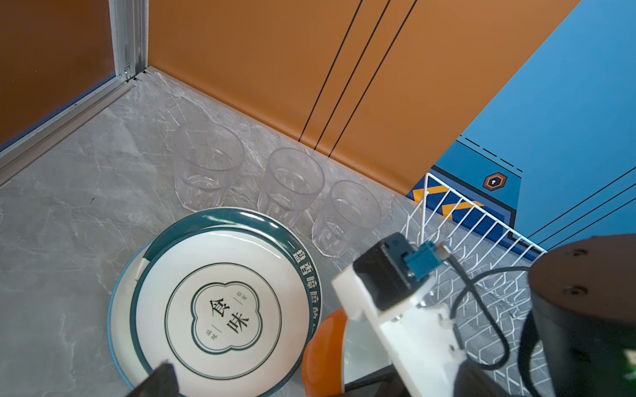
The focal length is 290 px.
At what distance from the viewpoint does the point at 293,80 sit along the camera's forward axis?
0.553 meters

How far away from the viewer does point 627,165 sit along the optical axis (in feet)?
1.821

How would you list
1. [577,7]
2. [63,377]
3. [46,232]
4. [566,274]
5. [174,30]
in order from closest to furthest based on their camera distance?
[566,274], [63,377], [46,232], [577,7], [174,30]

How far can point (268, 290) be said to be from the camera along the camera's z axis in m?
0.334

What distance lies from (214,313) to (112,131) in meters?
0.303

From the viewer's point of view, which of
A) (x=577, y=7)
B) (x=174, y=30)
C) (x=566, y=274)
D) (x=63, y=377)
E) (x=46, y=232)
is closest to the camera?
(x=566, y=274)

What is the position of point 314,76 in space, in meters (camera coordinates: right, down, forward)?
(-0.007, -0.209, 0.541)

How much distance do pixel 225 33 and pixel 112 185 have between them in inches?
12.27

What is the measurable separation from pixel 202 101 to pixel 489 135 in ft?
1.803

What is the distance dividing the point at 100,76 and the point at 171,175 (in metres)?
0.242

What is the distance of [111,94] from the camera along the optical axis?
46.7 centimetres

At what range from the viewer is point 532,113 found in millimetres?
523

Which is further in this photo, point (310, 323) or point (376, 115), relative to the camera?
point (376, 115)

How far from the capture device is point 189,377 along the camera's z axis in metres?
0.244

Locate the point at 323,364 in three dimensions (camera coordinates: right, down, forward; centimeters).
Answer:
(0.4, 12.3, 21.9)

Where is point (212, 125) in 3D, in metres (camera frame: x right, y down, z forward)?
(-0.186, -0.118, 0.512)

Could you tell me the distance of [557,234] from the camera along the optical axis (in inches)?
26.96

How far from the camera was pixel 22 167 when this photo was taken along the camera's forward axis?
33.5 centimetres

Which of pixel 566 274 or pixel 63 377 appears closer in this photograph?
pixel 566 274

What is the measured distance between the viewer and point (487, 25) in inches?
17.82

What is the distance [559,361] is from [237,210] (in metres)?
0.335

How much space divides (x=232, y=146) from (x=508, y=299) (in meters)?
0.607

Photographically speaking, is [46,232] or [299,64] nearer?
[46,232]
